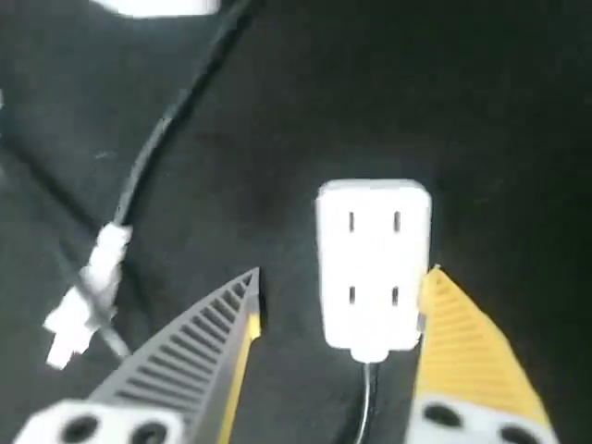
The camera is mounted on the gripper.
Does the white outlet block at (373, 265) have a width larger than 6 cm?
No.
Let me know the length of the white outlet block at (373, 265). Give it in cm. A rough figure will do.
5 cm.
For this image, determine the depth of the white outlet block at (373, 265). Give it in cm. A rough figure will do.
12 cm.
